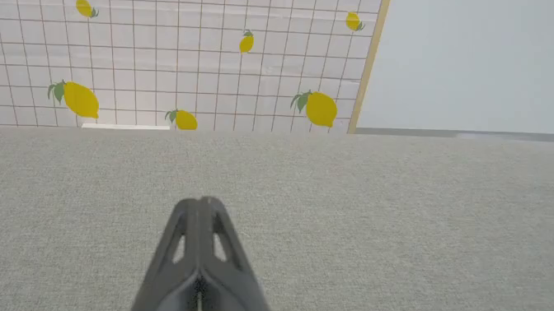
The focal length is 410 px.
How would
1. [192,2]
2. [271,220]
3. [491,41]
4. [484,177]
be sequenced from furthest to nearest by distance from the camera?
[491,41], [192,2], [484,177], [271,220]

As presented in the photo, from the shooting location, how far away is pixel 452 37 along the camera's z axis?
4.043 ft

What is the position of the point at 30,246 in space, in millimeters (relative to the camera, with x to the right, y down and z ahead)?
(-173, 64, 252)

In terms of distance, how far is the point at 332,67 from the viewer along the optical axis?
1.00 meters

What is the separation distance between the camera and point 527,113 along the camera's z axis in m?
1.41

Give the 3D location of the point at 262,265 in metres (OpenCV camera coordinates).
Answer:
(-0.010, 0.075, 0.275)

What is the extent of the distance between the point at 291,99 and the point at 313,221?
71.0cm

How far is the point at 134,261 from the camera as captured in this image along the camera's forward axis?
0.26m

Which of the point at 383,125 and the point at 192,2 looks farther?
the point at 383,125

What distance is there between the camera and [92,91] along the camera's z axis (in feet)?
2.91

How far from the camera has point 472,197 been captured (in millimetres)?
406

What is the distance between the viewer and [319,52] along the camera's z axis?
97.3cm

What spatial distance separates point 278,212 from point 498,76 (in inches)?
47.35

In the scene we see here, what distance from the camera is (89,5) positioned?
0.80 metres

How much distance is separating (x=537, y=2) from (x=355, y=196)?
3.765 feet

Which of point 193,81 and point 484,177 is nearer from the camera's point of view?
point 484,177

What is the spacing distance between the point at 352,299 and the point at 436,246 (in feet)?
0.32

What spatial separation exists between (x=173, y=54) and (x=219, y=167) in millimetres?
589

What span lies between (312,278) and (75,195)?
0.656 ft

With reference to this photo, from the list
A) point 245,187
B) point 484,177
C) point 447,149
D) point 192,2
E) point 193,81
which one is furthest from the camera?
point 193,81

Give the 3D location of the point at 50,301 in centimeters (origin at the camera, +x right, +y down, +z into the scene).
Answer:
(-13.6, 8.9, 21.7)

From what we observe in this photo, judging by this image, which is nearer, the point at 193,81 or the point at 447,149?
the point at 447,149

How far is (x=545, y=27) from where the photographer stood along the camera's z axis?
1285mm
